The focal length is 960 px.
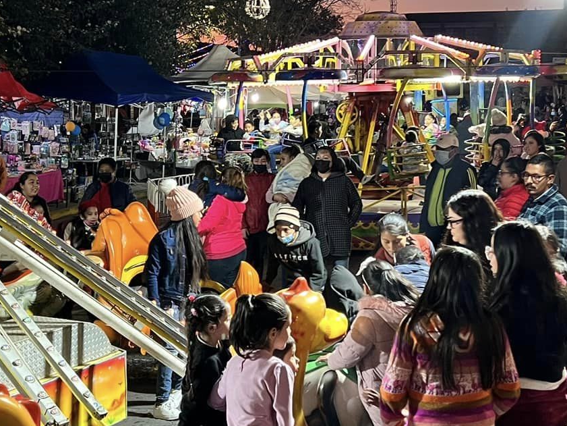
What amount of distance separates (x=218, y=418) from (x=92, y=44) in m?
16.8

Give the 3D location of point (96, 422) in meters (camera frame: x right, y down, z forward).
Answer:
(-1.22, 1.36, 6.18)

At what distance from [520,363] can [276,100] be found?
664 inches

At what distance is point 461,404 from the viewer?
3.79 meters

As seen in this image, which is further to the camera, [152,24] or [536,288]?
[152,24]

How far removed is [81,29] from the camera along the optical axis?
1955cm

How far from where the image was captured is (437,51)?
17256mm

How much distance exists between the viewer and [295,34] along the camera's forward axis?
38.9m

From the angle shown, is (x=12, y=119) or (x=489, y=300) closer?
(x=489, y=300)

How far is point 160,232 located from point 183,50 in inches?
768

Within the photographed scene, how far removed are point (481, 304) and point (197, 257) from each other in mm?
3458

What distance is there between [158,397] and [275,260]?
1.37 m

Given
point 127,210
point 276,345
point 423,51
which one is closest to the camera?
point 276,345

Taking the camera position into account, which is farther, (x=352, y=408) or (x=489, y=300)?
(x=352, y=408)

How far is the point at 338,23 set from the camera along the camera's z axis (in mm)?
40645

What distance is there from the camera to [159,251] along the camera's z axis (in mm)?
6835

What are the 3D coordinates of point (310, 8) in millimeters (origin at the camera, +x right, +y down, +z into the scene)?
(1061, -8334, 39458)

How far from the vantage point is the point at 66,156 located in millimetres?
19243

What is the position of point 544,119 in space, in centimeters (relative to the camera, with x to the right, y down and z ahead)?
(686, -246, 2604)

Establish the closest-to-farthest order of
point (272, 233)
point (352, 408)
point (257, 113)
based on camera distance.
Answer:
point (352, 408)
point (272, 233)
point (257, 113)

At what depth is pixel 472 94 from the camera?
86.9 ft

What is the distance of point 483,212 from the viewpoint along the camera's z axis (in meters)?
5.22

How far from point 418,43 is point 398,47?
0.37 m
